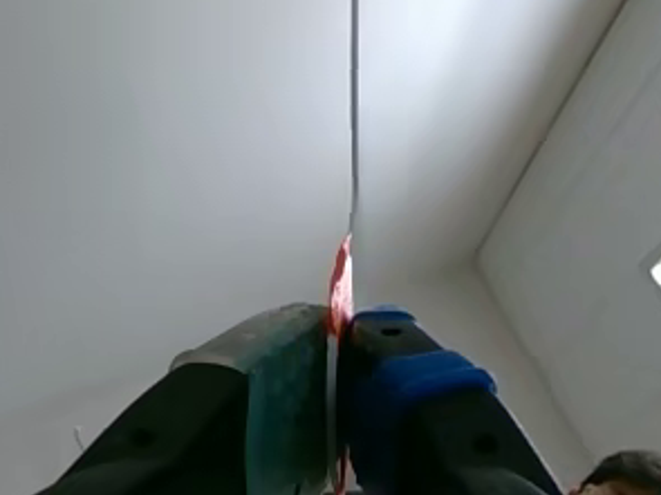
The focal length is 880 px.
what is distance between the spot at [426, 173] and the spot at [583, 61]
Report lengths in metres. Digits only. 0.44
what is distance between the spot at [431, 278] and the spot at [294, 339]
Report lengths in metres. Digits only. 2.58
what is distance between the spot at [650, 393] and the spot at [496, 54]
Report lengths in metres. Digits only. 0.94
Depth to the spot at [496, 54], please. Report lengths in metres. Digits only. 1.79
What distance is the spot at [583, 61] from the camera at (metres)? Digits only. 1.93
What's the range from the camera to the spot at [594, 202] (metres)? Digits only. 2.07
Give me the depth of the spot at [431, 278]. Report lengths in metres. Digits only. 2.67
